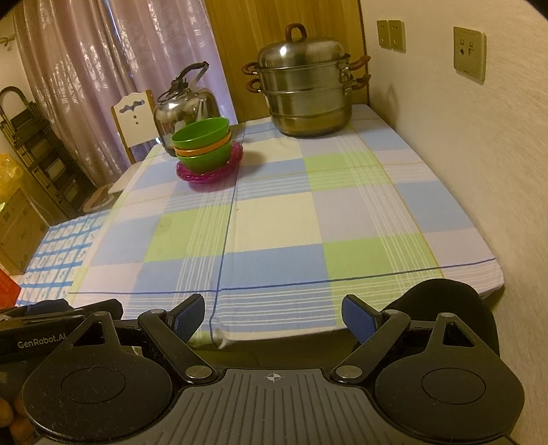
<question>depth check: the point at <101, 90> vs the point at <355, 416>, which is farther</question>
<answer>point at <101, 90></answer>
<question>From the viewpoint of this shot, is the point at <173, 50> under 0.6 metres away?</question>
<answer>No</answer>
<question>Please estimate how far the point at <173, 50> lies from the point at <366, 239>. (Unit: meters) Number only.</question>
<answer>1.762</answer>
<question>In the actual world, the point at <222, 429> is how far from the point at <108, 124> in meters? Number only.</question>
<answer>2.264</answer>
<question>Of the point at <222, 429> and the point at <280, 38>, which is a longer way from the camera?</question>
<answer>point at <280, 38></answer>
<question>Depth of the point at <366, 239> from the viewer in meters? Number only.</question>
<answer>0.404</answer>
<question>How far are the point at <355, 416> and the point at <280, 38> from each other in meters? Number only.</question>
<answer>0.950</answer>
